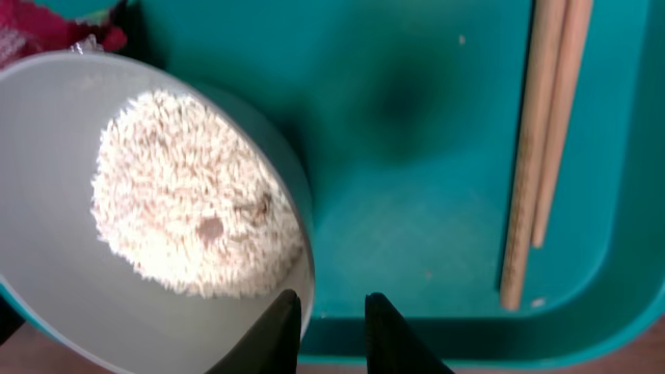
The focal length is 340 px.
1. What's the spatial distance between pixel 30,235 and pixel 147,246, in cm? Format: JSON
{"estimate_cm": 3.9}
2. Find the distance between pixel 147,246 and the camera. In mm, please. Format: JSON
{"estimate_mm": 144}
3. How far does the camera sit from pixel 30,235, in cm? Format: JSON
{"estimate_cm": 12.4}
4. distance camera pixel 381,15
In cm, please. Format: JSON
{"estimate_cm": 11.1}
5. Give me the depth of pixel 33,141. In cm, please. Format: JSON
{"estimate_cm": 11.5}
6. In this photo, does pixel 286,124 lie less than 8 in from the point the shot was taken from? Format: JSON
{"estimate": true}
